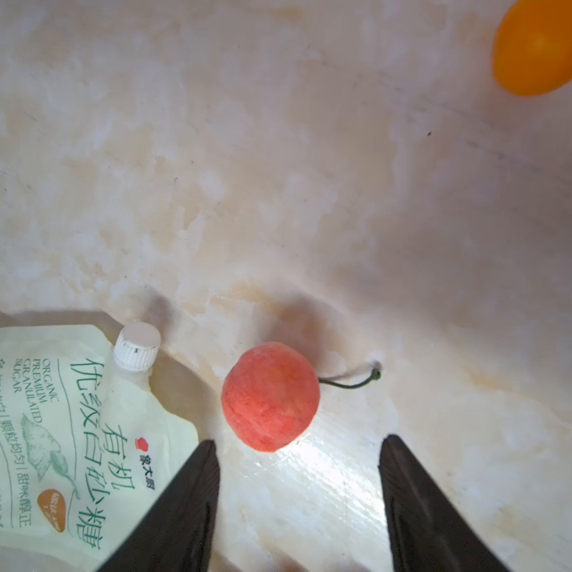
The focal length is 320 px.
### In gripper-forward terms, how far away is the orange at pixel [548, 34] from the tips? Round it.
3 inches

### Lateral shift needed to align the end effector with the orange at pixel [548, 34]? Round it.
Right: 3 inches

